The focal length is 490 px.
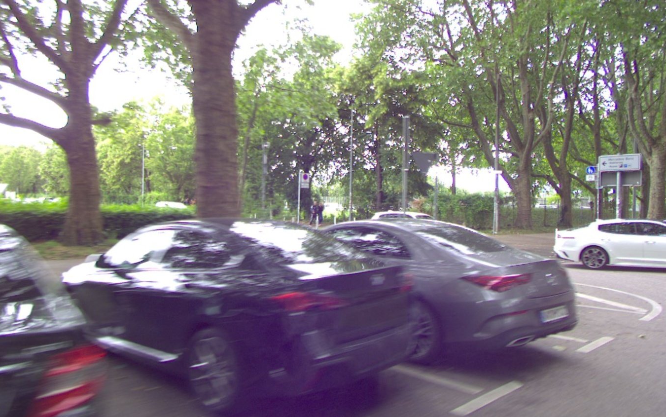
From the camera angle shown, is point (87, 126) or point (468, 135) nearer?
point (87, 126)

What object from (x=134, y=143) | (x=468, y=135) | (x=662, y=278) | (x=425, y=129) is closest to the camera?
(x=662, y=278)

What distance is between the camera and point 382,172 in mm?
37701

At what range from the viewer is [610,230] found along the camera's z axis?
14.4m

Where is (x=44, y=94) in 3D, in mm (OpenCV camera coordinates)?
(-7691, -2937, 12432)

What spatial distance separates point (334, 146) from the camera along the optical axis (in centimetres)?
3724

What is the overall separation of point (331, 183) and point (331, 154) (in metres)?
2.15

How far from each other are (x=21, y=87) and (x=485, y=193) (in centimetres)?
2569

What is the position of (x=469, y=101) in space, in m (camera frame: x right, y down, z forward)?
(9.20, -6.99, 34.07)

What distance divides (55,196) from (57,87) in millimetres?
3724

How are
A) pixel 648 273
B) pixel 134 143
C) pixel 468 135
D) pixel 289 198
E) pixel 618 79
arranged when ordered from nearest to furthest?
1. pixel 648 273
2. pixel 468 135
3. pixel 289 198
4. pixel 618 79
5. pixel 134 143

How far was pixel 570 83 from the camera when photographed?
45026 mm

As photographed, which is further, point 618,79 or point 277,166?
point 618,79

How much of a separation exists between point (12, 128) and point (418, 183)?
23.4 metres

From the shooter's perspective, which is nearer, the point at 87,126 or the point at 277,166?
the point at 87,126

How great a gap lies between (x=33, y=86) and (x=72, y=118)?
6.48 feet

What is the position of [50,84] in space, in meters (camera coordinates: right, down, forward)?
(-9.30, -3.93, 15.40)

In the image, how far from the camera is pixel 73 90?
12.7 m

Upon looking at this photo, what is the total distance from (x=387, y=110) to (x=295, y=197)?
1101 centimetres

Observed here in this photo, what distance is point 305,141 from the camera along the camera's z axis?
34547 millimetres

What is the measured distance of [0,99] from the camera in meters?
18.2

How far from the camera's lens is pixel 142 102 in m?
15.9

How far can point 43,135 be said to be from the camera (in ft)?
41.8
